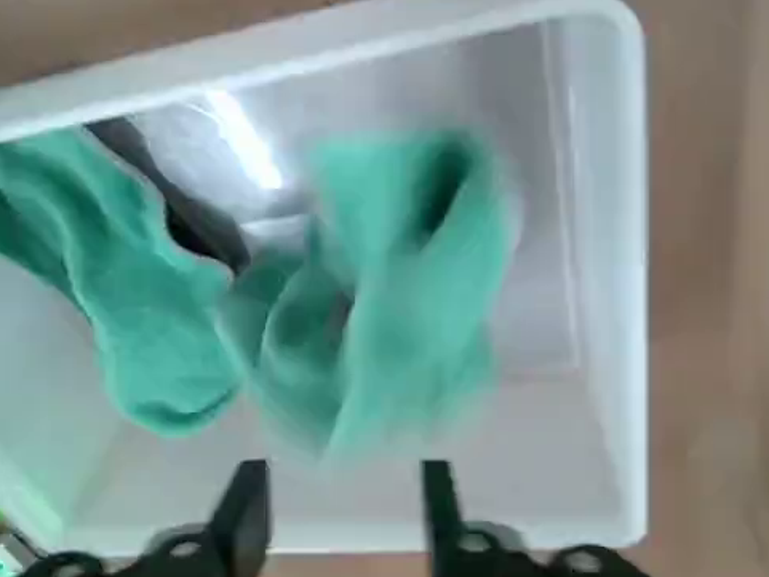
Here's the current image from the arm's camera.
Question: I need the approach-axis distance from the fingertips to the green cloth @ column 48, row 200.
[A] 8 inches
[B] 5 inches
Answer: [B] 5 inches

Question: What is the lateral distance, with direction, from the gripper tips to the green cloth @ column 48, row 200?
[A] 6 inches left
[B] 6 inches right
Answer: [A] 6 inches left

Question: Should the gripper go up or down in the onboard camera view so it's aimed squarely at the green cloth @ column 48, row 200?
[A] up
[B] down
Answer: [A] up

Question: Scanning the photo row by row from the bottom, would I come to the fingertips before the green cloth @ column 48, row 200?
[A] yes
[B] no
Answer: [A] yes

